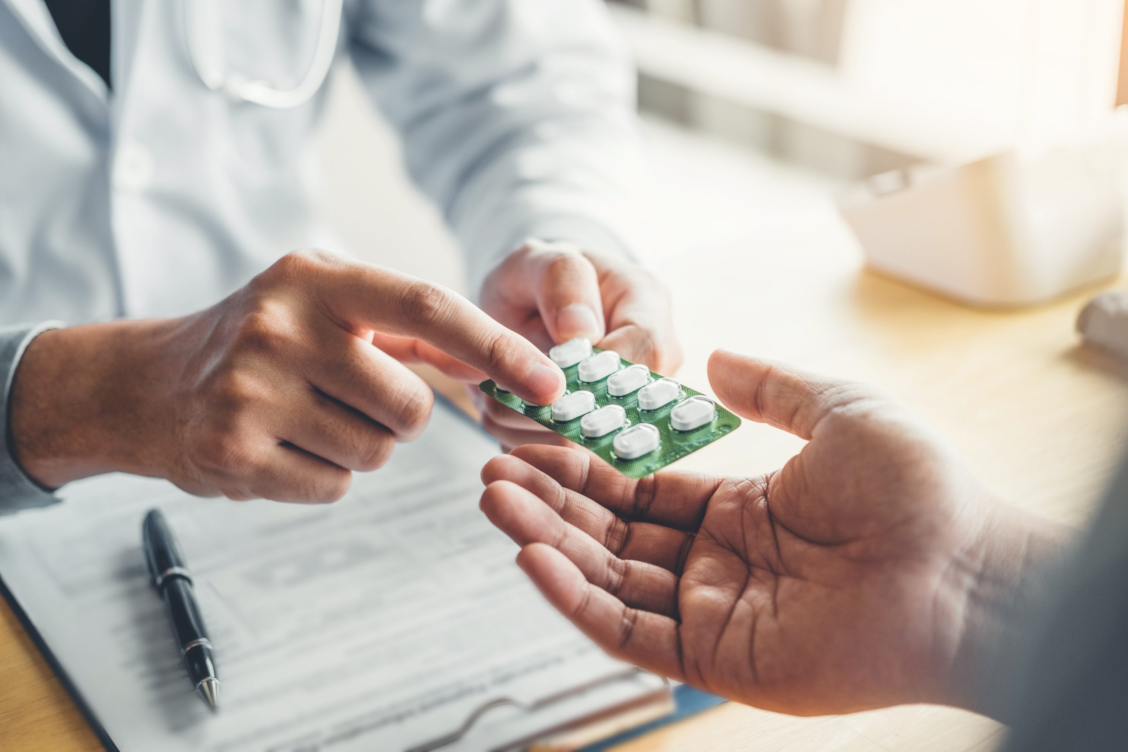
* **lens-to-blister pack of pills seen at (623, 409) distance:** 18.4in
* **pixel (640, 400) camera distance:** 18.6in
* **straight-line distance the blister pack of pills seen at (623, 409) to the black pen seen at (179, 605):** 6.9in
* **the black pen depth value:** 18.9in
